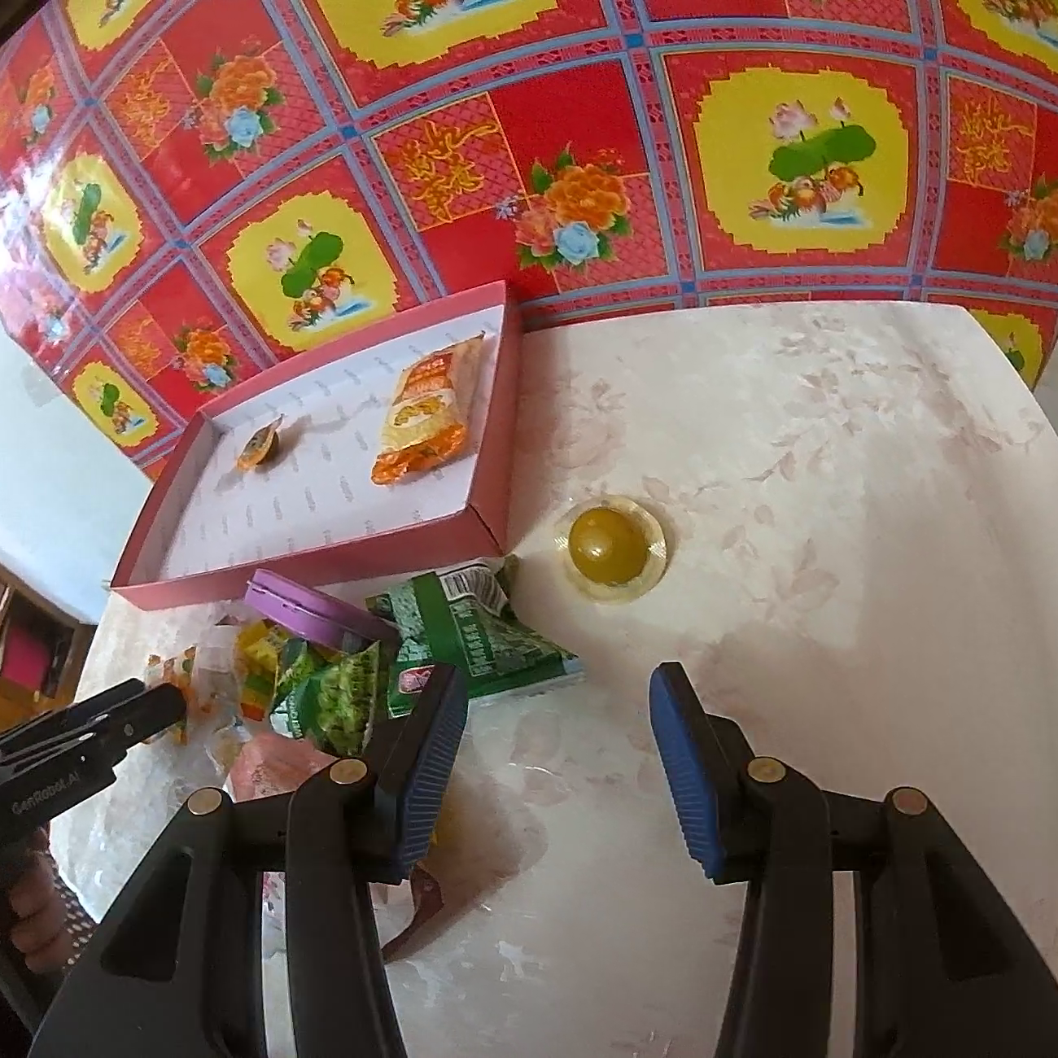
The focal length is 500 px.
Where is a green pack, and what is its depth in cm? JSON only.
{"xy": [453, 615], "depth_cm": 13.9}
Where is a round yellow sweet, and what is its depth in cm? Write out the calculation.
Location: (607, 545)
Opposite edges: (588, 509), (625, 583)
Size in the image = sqrt((625 - 588)^2 + (583 - 509)^2) = 83 px
Real size: about 2.8 cm
Distance = focal length * real size / size in the image = 500 * 2.8 / 83 = 16.9 cm
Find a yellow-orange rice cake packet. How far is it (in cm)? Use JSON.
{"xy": [426, 427], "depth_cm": 21.4}
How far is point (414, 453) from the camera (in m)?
0.216
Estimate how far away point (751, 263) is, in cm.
23.1
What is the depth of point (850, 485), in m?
0.164
